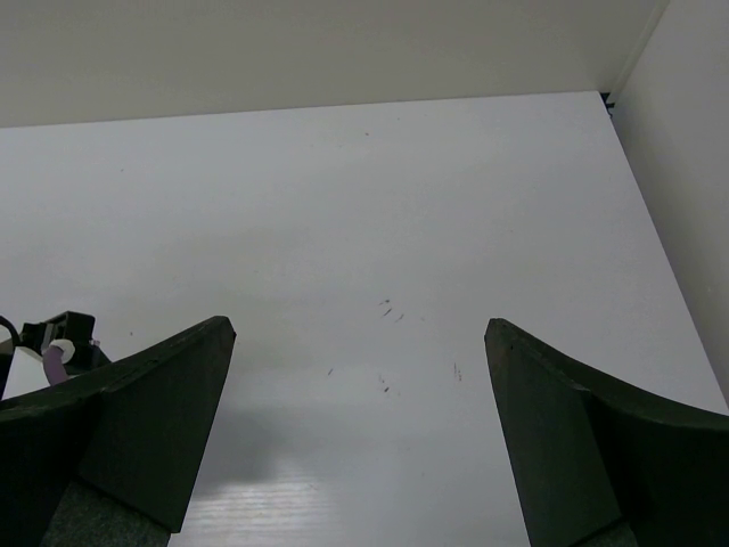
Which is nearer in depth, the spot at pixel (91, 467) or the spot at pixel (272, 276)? The spot at pixel (91, 467)
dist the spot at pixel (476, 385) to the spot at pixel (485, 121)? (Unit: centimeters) 33.3 cm
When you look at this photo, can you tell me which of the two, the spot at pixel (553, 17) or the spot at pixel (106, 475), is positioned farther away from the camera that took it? The spot at pixel (553, 17)
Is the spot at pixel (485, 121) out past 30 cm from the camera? Yep
